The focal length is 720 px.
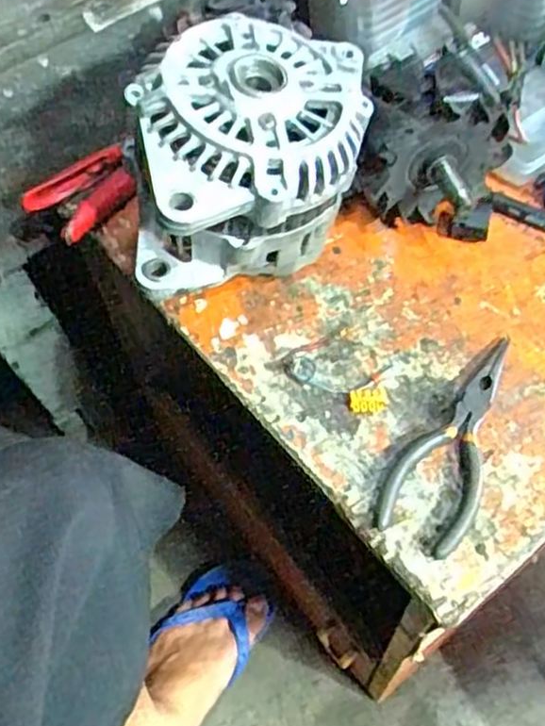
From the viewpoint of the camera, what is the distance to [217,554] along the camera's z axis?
89.6cm

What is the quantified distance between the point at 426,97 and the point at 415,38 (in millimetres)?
208

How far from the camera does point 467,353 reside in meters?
0.475

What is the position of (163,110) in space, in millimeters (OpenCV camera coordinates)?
(-61, -141, 408)

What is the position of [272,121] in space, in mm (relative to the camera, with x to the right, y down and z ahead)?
(0, -137, 410)

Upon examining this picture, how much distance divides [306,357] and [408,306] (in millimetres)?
82

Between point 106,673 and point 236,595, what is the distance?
358mm

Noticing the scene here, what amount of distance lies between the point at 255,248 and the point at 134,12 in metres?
0.251

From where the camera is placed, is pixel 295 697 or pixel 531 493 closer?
pixel 531 493

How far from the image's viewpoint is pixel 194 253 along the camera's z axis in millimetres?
459

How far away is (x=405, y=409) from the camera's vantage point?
45.6 cm

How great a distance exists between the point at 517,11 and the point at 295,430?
392 mm

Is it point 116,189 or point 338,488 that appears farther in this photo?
point 116,189

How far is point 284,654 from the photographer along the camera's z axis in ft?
2.755

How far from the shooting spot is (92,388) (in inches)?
31.47

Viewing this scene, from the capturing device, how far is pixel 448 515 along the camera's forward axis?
1.367 feet

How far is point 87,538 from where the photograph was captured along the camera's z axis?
414 mm

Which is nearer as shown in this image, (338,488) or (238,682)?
(338,488)

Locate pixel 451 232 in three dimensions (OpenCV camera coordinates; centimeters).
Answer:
(13.0, -9.5, 52.2)

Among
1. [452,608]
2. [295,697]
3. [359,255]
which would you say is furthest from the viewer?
[295,697]

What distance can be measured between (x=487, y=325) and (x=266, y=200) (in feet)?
0.593

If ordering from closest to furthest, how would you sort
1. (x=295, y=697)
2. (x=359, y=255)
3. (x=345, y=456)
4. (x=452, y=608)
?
(x=452, y=608), (x=345, y=456), (x=359, y=255), (x=295, y=697)

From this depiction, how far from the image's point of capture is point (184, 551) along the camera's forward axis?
89.9 cm
